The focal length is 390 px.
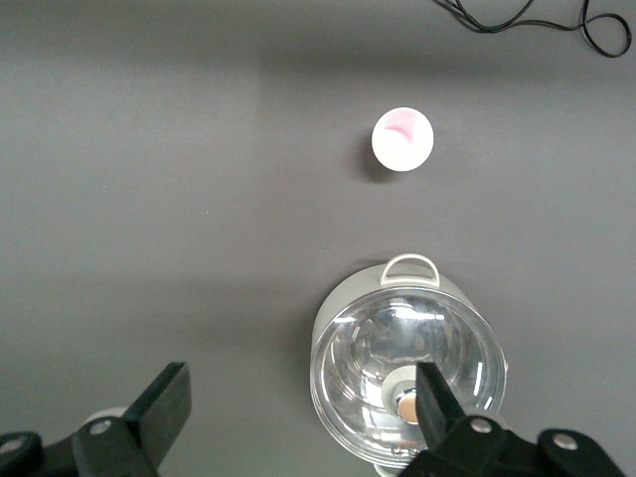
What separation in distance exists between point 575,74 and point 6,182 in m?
0.858

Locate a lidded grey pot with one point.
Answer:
(407,362)

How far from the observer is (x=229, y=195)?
57.9cm

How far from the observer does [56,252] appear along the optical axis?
0.603 metres

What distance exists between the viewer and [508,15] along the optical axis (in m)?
0.527

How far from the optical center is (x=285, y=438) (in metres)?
0.639

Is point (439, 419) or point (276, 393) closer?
point (439, 419)

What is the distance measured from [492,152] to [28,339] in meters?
0.790

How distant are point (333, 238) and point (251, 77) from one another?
263mm

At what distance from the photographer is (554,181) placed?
1.831 feet

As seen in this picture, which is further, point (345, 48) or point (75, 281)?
point (75, 281)

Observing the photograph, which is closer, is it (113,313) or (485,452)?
(485,452)

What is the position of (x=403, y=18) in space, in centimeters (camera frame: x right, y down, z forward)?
(11.6, -30.9, 53.2)

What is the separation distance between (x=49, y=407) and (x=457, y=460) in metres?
0.779

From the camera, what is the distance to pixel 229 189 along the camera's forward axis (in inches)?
22.73

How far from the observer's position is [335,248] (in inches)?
23.06

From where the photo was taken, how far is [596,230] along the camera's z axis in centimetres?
56.6

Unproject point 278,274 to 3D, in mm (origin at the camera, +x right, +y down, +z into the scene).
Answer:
(-65, 54, 595)

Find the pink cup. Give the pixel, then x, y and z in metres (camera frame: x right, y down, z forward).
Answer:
[401,138], at (0.117, -0.146, 0.553)
